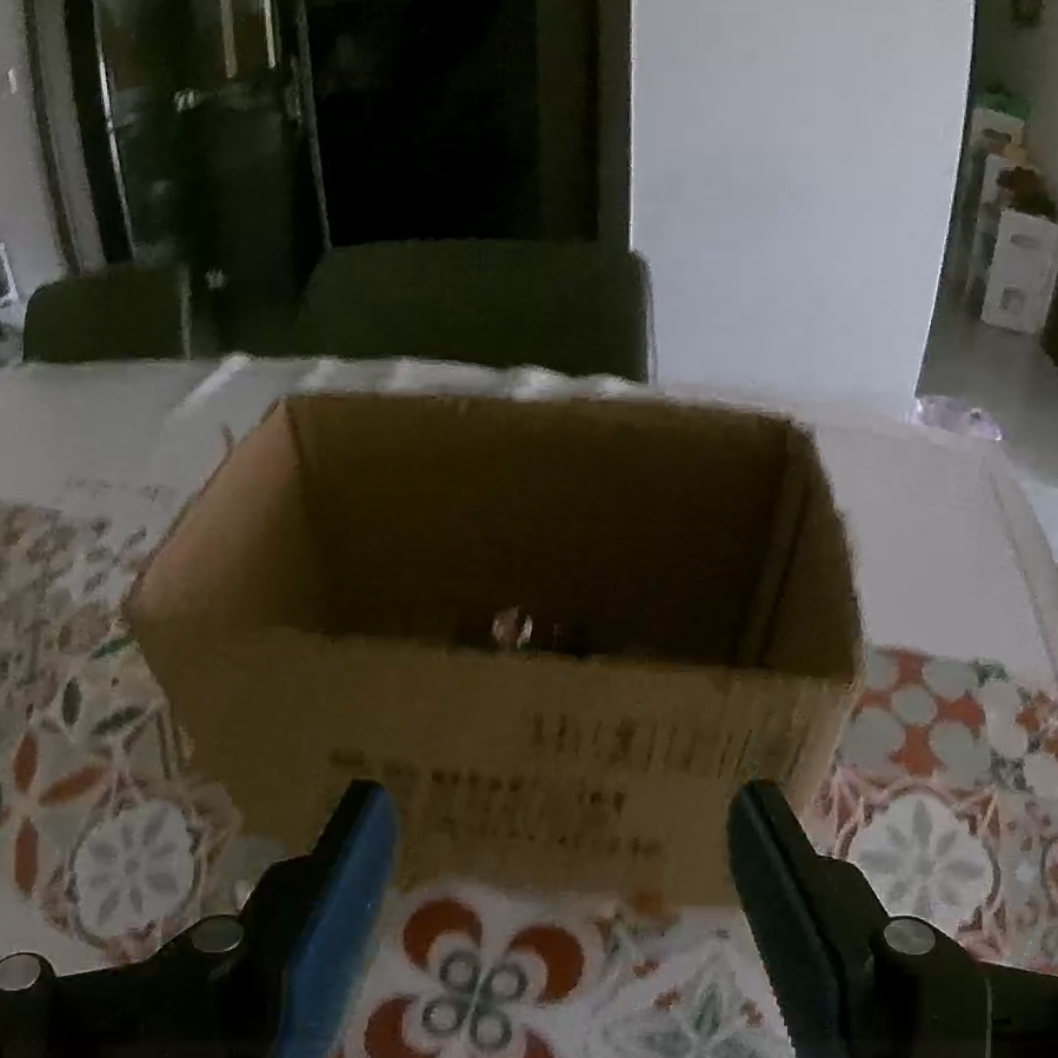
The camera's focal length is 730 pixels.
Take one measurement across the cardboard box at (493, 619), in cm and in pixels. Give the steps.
True span ≈ 19.8 cm
Edge pixels: (474, 876), (511, 400)
Span in pixels = √((511 - 474)² + (876 - 400)²) = 477 px
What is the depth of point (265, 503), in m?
0.297
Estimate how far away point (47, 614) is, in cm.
42.2
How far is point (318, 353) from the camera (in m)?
0.708
